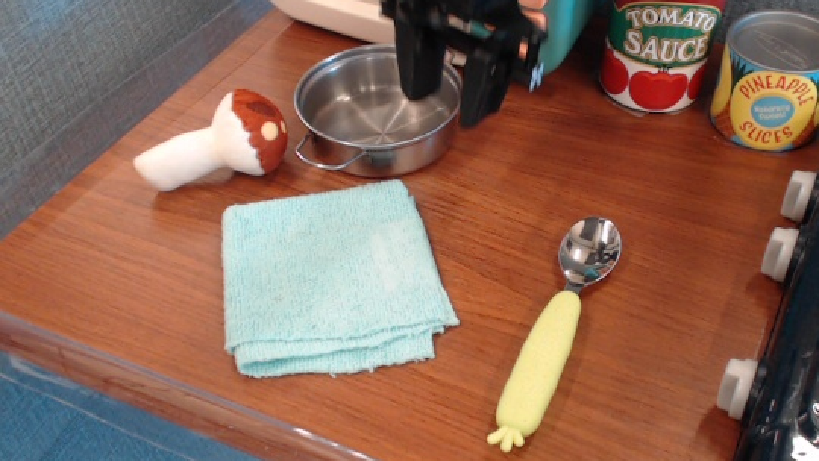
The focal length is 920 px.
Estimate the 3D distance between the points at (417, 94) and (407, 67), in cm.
2.0
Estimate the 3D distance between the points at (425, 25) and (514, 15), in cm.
5.2
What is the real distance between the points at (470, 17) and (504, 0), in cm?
2.7
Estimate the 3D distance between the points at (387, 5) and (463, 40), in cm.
5.2
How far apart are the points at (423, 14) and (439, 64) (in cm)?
3.6
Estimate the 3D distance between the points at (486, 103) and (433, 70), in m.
0.052
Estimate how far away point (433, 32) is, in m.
0.486
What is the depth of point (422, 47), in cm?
49.5
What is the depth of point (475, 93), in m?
0.476
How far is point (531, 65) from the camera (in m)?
0.461
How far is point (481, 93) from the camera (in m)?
0.473
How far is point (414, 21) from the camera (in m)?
0.482
